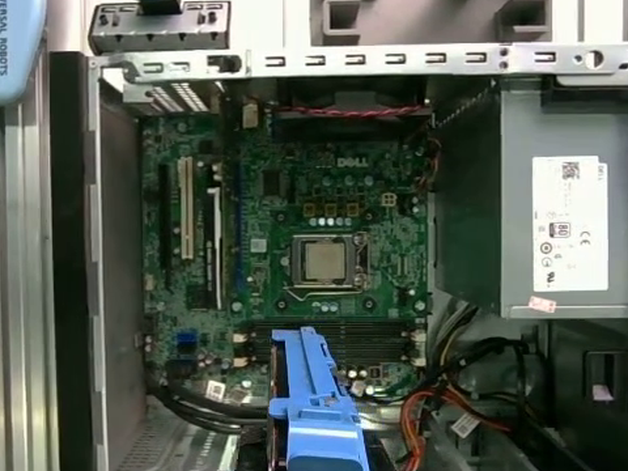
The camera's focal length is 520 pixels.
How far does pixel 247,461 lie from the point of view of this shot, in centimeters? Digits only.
12.9
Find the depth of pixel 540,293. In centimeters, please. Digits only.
30.7
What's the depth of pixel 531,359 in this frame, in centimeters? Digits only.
45.6
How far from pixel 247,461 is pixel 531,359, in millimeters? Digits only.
389
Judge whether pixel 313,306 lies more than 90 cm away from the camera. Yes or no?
no
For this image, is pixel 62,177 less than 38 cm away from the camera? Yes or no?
yes
